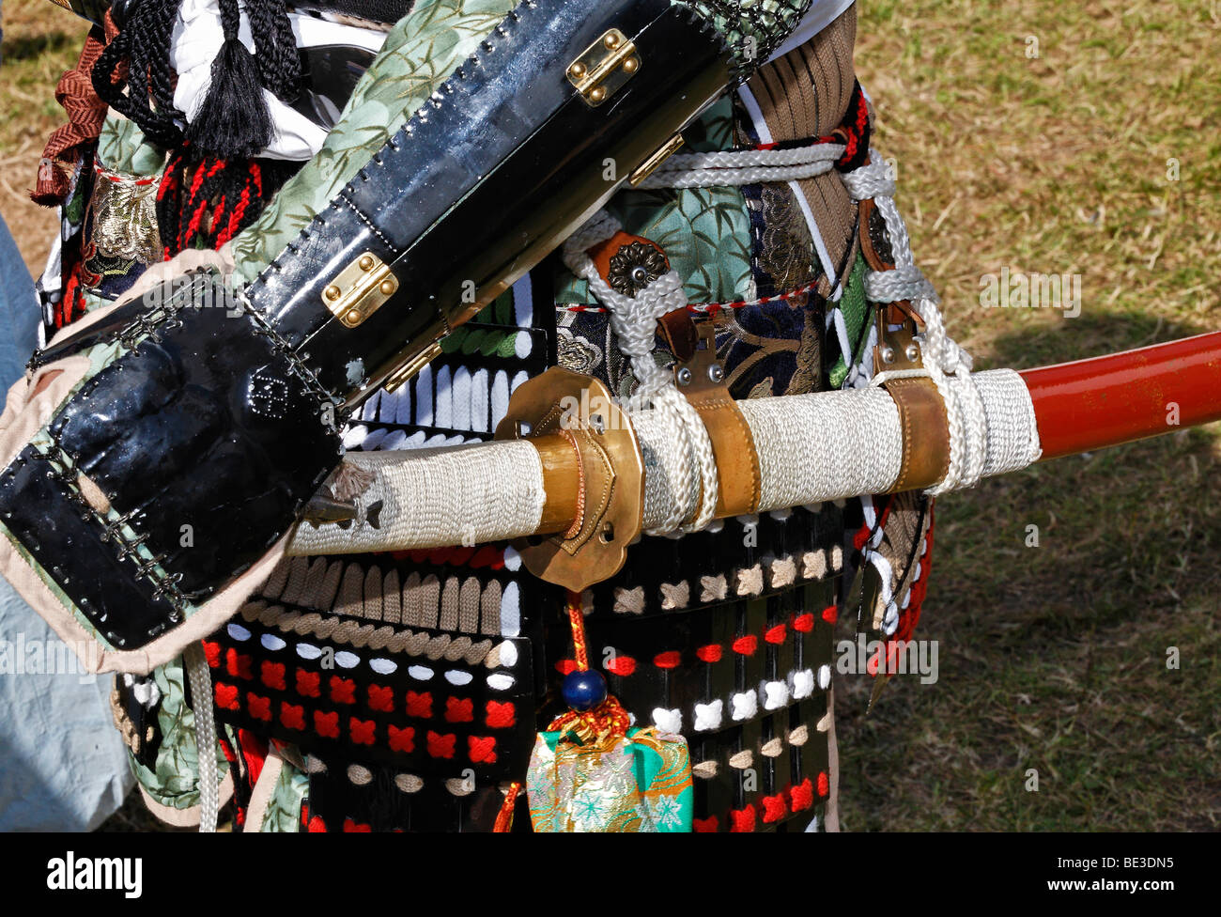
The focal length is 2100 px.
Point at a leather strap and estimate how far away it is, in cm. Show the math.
Pixel: (732, 455)
Edges: (717, 395), (745, 514)
Size in the image = √((745 - 717)² + (514 - 395)²) = 122 px
Real size ≈ 5.1 cm
Distance = focal length · real size / size in the image = 2100 · 5.1 / 122 = 87.8 cm
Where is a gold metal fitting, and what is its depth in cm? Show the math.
Pixel: (591, 482)
Edges: (564, 370), (598, 580)
Size in the image = √((598 - 564)² + (580 - 370)²) = 213 px
Real size ≈ 8.6 cm
Distance = focal length · real size / size in the image = 2100 · 8.6 / 213 = 84.8 cm
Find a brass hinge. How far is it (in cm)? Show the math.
Pixel: (603, 68)
Edges: (580, 93), (627, 40)
Size in the image = √((627 - 580)² + (93 - 40)²) = 71 px
Real size ≈ 2.7 cm
Distance = focal length · real size / size in the image = 2100 · 2.7 / 71 = 79.9 cm
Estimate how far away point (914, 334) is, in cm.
99.2
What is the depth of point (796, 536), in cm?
95.9
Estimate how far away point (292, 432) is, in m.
0.77
